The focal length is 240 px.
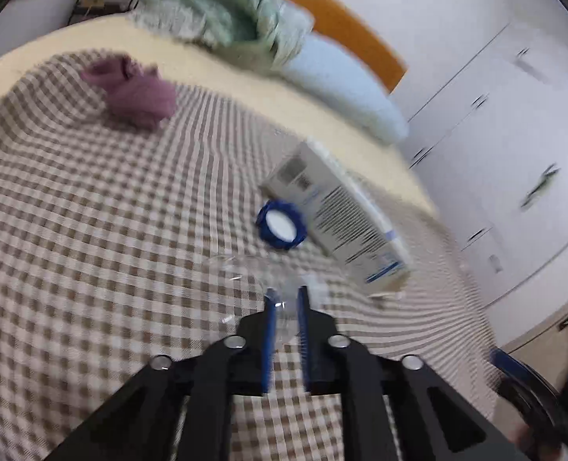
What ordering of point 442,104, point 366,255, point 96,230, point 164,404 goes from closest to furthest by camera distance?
point 164,404 → point 96,230 → point 366,255 → point 442,104

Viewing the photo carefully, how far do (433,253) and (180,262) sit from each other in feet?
2.315

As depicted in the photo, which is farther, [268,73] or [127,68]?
[268,73]

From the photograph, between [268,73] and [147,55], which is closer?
[147,55]

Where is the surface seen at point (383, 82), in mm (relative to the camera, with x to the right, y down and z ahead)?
(768, -1157, 1508)

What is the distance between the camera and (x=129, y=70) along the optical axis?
0.502 feet

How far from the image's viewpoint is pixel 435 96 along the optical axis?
1672 millimetres

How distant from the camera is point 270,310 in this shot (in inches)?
4.02

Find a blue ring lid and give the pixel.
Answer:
(283, 225)

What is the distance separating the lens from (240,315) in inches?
6.64

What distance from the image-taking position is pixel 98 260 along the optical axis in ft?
0.405

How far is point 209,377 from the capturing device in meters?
0.060

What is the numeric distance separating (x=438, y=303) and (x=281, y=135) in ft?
1.594

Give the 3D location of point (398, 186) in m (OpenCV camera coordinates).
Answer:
(0.428, -0.166, 0.823)

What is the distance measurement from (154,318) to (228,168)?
187 millimetres

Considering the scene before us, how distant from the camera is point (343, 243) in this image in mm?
265

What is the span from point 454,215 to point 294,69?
142.0 cm

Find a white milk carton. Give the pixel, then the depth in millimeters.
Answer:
(343, 227), 258 millimeters

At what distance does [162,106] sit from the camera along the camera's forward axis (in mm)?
197
